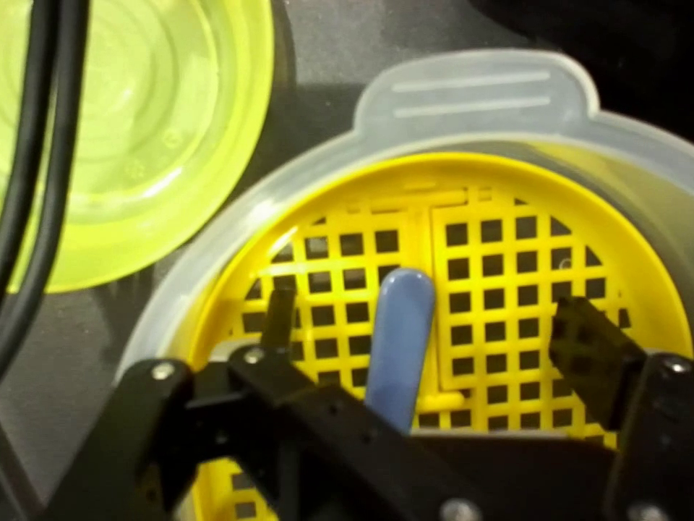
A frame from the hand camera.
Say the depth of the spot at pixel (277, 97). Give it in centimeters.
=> 17.6 centimeters
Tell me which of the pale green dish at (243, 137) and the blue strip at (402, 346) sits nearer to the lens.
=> the pale green dish
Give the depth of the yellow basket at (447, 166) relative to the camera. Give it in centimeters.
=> 15.3 centimeters
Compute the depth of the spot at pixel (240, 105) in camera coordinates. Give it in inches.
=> 5.9 inches
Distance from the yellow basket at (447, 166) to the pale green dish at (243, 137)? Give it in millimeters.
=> 58 millimeters
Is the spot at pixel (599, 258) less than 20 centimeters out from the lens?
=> yep
